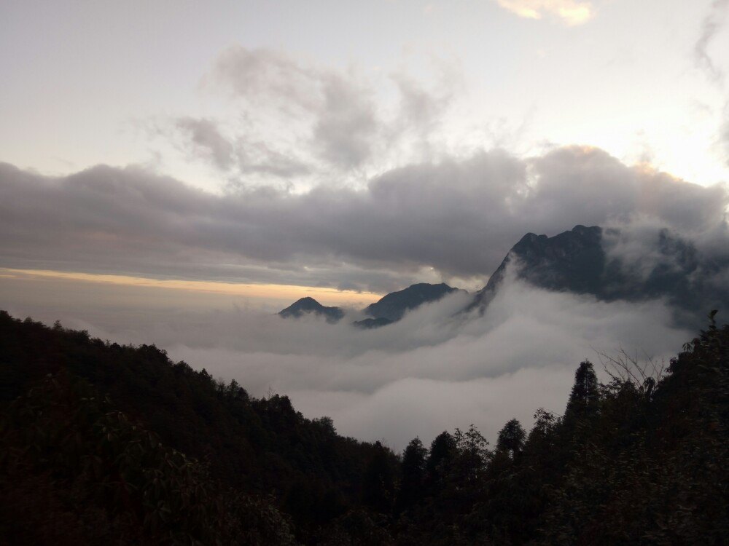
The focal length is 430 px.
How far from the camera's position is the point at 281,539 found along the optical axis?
31.0ft

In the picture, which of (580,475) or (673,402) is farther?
(673,402)

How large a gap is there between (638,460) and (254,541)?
1034cm

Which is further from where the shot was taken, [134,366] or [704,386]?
[134,366]

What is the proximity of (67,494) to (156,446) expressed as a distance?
1175mm

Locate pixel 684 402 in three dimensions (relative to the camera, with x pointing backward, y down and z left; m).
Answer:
(-22.44, 6.76, -16.62)

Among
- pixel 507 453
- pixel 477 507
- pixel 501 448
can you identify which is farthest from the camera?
pixel 501 448

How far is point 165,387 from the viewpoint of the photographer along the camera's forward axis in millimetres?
53719

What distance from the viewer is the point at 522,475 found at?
15.6 m

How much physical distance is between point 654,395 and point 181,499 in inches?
1311

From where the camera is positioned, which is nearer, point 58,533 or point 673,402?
point 58,533

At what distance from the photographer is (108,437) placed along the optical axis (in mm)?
6160

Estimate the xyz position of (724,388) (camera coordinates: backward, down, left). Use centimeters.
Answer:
(-668, 179, -557)

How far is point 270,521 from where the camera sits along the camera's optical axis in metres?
9.72

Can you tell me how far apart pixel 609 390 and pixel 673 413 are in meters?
5.42

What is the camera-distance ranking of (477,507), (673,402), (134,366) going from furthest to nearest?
1. (134,366)
2. (673,402)
3. (477,507)

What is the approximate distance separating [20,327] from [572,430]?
28815 millimetres

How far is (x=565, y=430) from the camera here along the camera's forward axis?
28938 millimetres

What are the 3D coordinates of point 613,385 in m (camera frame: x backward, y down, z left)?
(-25.67, 6.70, -14.81)

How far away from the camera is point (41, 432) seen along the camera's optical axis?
6004 millimetres

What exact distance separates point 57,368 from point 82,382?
343 centimetres

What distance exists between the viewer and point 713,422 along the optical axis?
6645 mm

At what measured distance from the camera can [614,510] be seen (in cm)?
852
